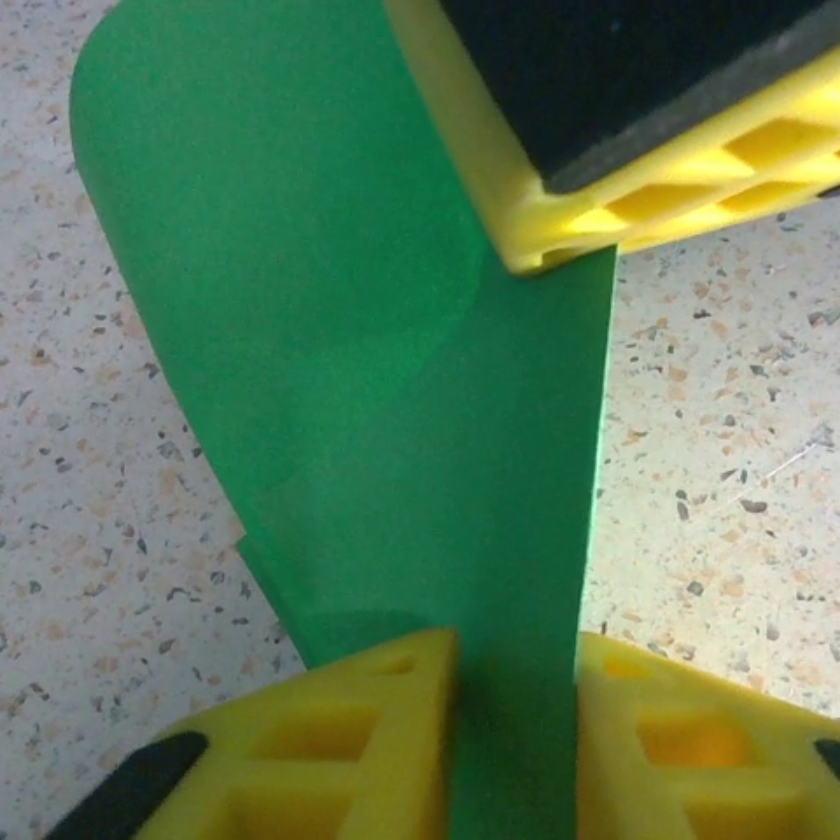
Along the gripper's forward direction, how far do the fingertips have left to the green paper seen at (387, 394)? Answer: 4.3 cm.
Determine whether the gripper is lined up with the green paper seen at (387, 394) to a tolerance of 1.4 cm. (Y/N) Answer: N.
